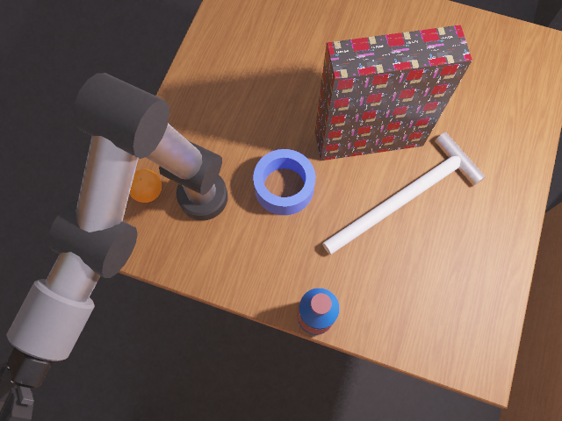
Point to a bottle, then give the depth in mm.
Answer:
(318, 310), 768 mm

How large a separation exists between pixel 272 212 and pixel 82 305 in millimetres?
426

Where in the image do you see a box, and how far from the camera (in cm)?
(387, 89), 78.6 cm

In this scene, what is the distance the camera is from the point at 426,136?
96.3 cm

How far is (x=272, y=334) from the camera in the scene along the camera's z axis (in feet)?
5.755

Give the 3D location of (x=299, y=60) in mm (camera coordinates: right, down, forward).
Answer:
(38, -304, 1067)

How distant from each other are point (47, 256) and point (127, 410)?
1.971 ft

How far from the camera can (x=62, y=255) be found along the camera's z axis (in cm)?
60.4

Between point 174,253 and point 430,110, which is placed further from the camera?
point 174,253

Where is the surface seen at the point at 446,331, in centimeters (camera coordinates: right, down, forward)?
(27.8, 20.5, 88.9)

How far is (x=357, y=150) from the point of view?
974 millimetres

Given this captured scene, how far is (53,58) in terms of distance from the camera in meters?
2.112

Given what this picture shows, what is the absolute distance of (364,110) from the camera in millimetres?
836

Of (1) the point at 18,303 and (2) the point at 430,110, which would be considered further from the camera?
(1) the point at 18,303

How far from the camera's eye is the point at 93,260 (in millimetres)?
592

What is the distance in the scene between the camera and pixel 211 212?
925mm

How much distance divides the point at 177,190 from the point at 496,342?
60.3 centimetres

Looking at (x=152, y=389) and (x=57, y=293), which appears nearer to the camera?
(x=57, y=293)

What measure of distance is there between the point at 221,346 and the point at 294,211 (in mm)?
937
